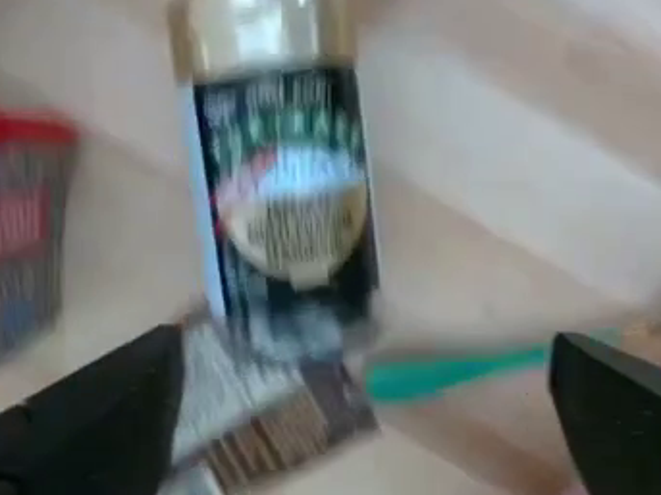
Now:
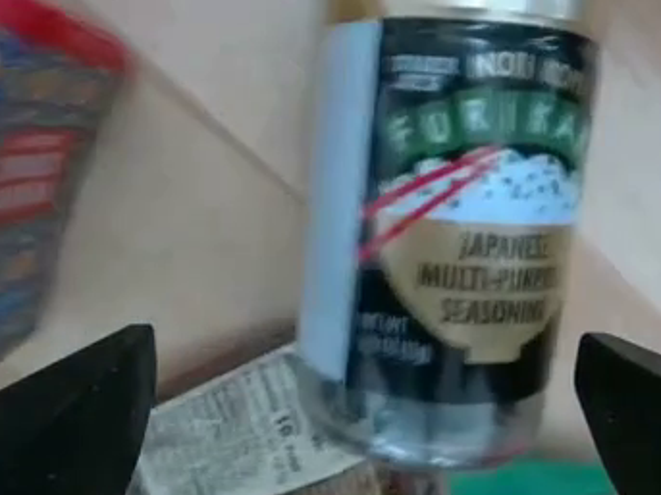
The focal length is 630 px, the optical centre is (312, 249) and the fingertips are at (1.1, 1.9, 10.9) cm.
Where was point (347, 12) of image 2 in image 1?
[179, 83]
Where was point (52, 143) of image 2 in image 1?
[29, 202]
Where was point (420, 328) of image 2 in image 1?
[257, 271]
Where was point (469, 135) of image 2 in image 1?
[254, 145]
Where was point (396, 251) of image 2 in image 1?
[234, 226]
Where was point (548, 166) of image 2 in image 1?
[313, 152]
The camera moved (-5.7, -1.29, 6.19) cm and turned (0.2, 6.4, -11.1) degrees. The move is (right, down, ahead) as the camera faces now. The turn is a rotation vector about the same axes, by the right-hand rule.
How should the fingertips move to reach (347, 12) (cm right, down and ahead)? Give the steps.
Same point in image 1: (179, 83)
Lens distortion: small
With the camera's turn undone = (179, 83) rotated by (-0.2, -6.4, 11.1) degrees = (140, 51)
Disparity in x = 140 − 347 = -207 px
Pixels from centre = 140 − 312 = -172 px
Depth = (focal length × move right − pixels from centre × move ahead) ÷ disparity = (630 × (-5.7) − (-172) × 6.19) ÷ (-207) = (-3591 − (-1064.68)) ÷ (-207) = -2526.32 ÷ (-207) = 12.2 cm
Right of the camera = (x − centre x) × depth ÷ focal length = (347 − 312) × 12.2 ÷ 630 = 0.7 cm
Down from the camera = (y − centre y) × depth ÷ focal length = (12 − 249) × 12.2 ÷ 630 = -4.6 cm
From the fingertips = (right, down, depth) − fingertips = (0.7, -4.6, 12.2) − (1.1, 1.9, 10.9) = (-0.4, -6.5, 1.3) cm
Between the fingers? no
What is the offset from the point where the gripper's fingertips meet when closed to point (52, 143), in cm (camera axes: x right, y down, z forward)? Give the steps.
Same point in image 1: (29, 202)
Lens distortion: small
With the camera's turn undone = (29, 202) rotated by (-0.2, -6.4, 11.1) degrees = (-44, 138)
Disparity in x = -44 − 52 = -96 px
Pixels from centre = -44 − 312 = -356 px
Depth = (focal length × move right − pixels from centre × move ahead) ÷ disparity = (630 × (-5.7) − (-356) × 6.19) ÷ (-96) = (-3591 − (-2203.64)) ÷ (-96) = -1387.36 ÷ (-96) = 14.5 cm
Right of the camera = (x − centre x) × depth ÷ focal length = (52 − 312) × 14.5 ÷ 630 = -6.0 cm
Down from the camera = (y − centre y) × depth ÷ focal length = (143 − 249) × 14.5 ÷ 630 = -2.4 cm
From the fingertips = (right, down, depth) − fingertips = (-6.0, -2.4, 14.5) − (1.1, 1.9, 10.9) = (-7.1, -4.3, 3.6) cm
Between the fingers? no
